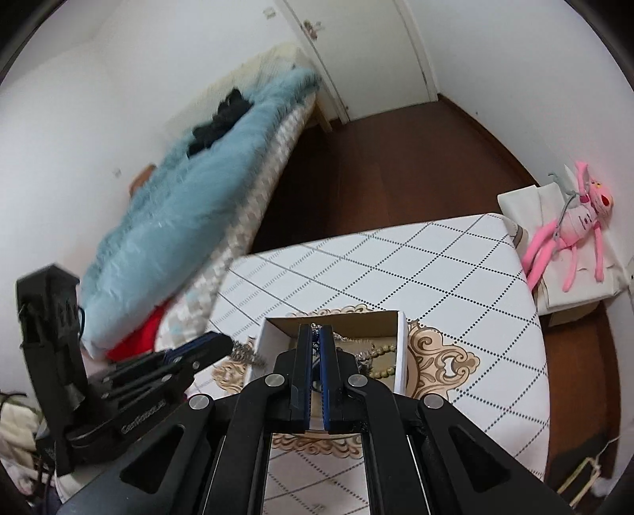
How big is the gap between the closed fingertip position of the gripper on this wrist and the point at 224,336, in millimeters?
90

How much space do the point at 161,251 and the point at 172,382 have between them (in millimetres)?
461

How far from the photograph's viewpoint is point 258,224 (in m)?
0.697

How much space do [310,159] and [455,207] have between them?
3.785 feet

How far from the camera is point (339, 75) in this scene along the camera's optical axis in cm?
152.0

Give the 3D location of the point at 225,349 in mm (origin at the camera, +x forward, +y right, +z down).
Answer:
(175, -70, 63)

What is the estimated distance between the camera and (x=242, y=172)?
2.162ft

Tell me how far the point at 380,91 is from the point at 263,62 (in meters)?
0.992

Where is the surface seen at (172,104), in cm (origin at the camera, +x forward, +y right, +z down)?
(167.2, -139.2, -160.4)

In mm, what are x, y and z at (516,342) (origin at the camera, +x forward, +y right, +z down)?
(208, 242, 87)

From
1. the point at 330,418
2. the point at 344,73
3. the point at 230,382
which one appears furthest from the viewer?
the point at 344,73

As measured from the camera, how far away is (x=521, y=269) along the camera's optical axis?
0.250 metres

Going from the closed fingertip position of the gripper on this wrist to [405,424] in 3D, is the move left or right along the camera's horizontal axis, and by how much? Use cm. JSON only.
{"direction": "right", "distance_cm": 2.6}

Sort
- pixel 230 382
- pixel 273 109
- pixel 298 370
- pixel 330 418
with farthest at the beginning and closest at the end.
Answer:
1. pixel 273 109
2. pixel 230 382
3. pixel 298 370
4. pixel 330 418

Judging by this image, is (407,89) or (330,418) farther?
(407,89)

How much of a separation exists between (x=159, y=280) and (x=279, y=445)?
0.410 meters

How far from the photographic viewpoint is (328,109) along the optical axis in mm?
1804

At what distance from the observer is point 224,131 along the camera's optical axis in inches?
47.46

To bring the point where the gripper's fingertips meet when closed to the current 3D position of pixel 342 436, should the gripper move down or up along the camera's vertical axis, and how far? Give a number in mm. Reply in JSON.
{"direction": "down", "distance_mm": 163}

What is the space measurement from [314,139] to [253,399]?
219.3 centimetres

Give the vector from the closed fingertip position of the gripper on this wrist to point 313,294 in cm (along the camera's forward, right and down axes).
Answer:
(25.9, -0.3, 0.5)

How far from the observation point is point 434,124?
134.1cm

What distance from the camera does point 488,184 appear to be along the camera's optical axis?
2.874 feet

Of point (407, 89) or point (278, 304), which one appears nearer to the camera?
point (278, 304)

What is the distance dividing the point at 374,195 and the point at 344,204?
16.2 centimetres

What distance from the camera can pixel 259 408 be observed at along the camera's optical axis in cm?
6.2
